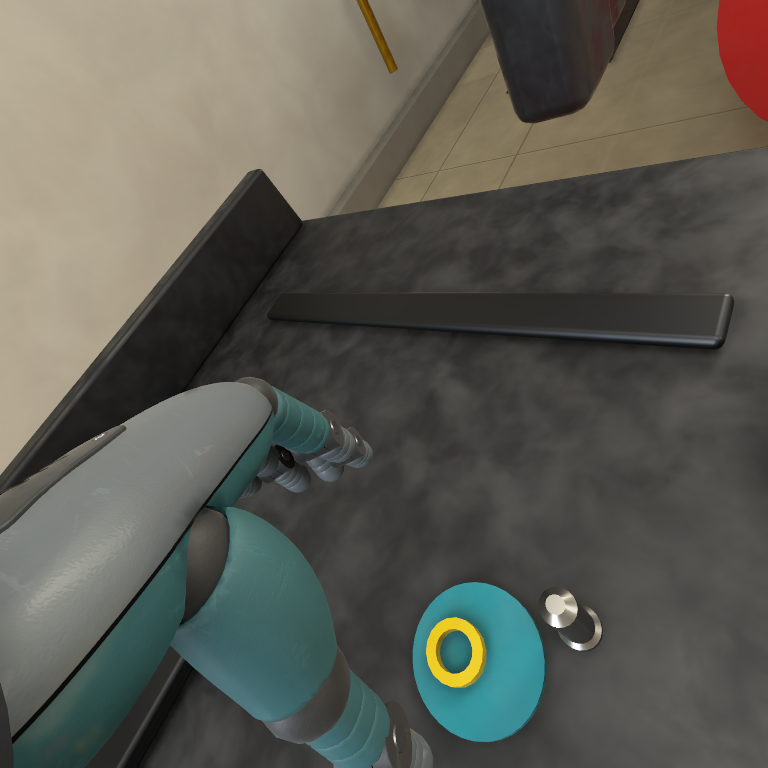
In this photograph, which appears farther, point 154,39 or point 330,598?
point 154,39

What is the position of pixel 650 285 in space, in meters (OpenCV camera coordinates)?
(0.230, -0.085, 0.396)

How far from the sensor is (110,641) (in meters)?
0.066

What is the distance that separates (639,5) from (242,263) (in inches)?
114.55

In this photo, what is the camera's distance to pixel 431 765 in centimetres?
13.7

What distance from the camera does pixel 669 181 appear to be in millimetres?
451

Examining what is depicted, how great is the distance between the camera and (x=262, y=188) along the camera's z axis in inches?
29.79

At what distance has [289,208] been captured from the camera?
2.628 feet

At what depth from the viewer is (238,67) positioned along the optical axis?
199.0 centimetres

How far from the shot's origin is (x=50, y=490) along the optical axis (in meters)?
0.080

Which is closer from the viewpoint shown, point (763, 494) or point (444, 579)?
point (763, 494)

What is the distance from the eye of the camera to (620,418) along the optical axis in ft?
1.129

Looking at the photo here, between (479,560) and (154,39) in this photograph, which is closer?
(479,560)

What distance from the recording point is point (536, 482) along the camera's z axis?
349 mm

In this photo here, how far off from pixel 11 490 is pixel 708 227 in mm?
497

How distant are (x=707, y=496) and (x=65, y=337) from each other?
192.4 centimetres

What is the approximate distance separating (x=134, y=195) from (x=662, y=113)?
2.109m

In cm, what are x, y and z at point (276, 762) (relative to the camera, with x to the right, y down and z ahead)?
(-7.7, 27.3, 33.0)

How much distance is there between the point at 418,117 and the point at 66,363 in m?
2.342

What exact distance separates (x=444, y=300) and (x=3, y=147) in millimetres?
1720

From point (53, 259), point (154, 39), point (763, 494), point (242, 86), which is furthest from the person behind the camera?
point (242, 86)

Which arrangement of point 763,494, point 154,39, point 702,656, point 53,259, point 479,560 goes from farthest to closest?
point 154,39 > point 53,259 > point 479,560 > point 763,494 > point 702,656

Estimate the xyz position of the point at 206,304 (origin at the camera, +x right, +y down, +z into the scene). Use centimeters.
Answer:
(-27.5, -12.3, 71.0)
